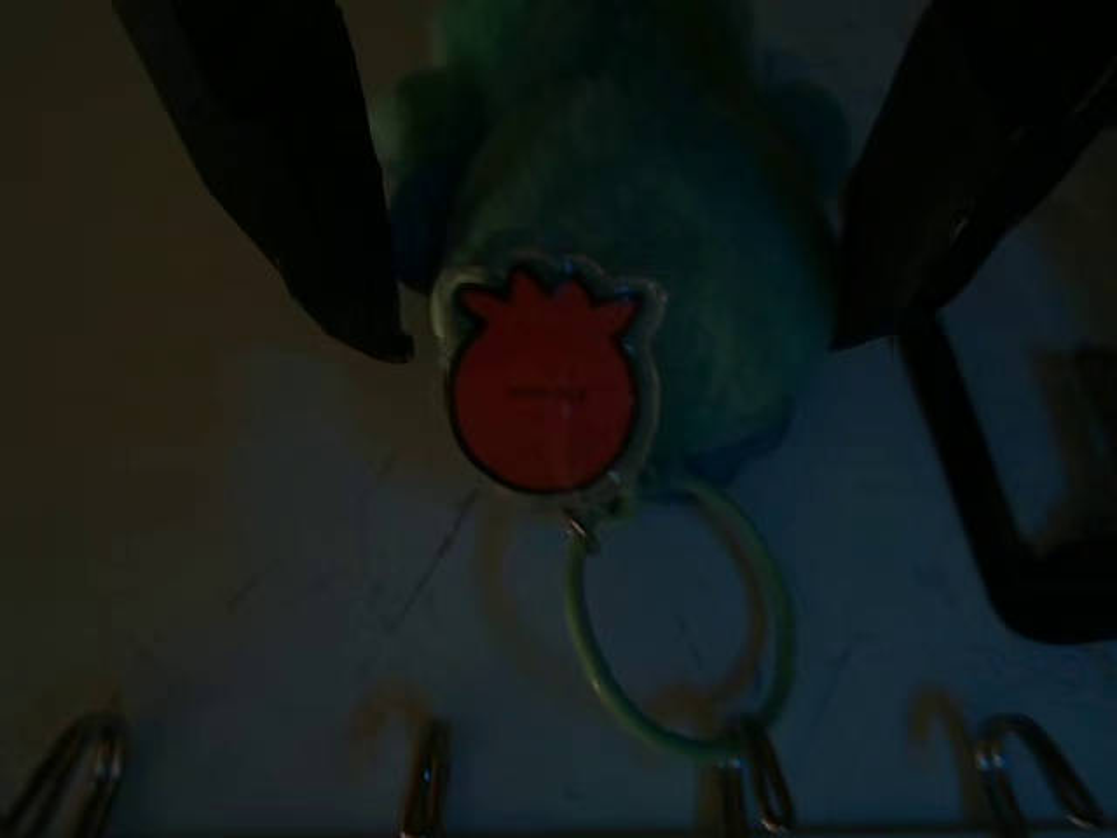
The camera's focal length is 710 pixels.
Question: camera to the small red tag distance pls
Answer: 7.7 centimeters.

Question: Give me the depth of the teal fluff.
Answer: 9.0 centimeters.

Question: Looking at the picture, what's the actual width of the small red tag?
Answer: 2.0 centimeters.

